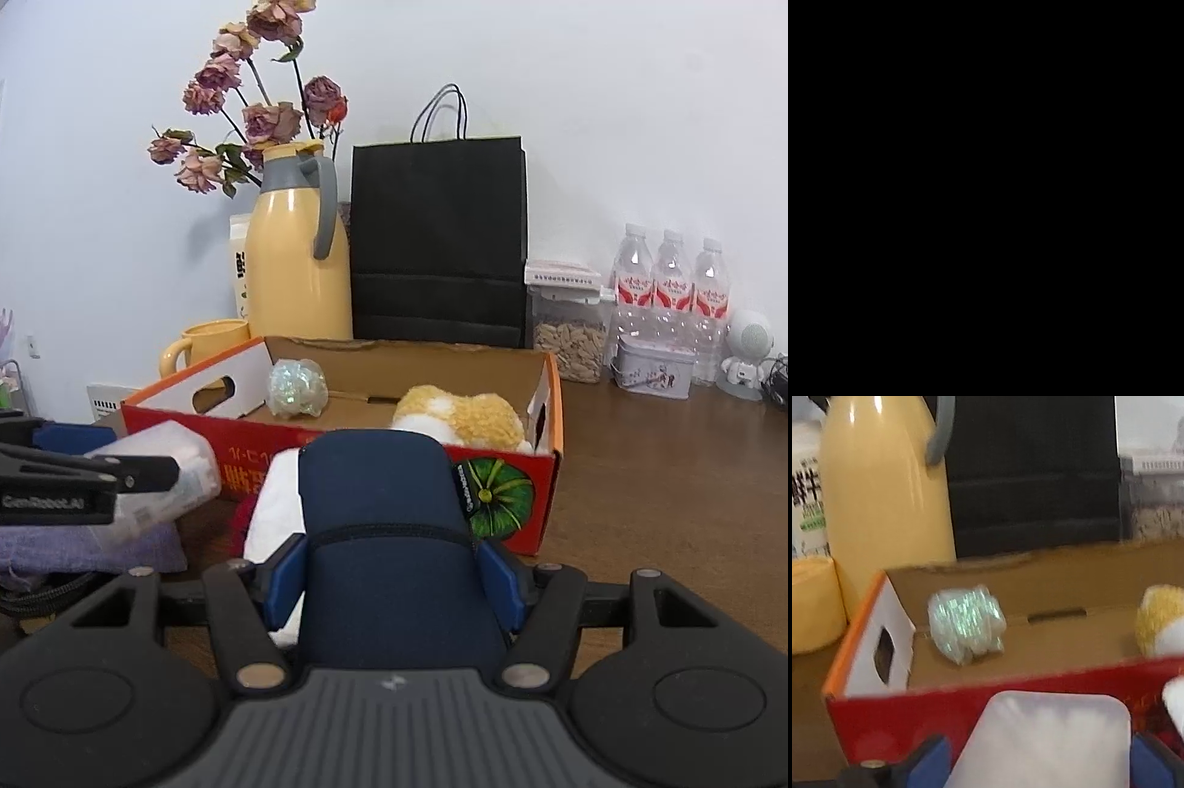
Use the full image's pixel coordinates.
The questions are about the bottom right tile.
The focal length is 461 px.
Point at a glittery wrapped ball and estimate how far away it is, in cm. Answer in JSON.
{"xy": [967, 621], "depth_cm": 35.8}
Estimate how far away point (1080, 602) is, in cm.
46.0
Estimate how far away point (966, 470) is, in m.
0.566
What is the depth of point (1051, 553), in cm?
43.4
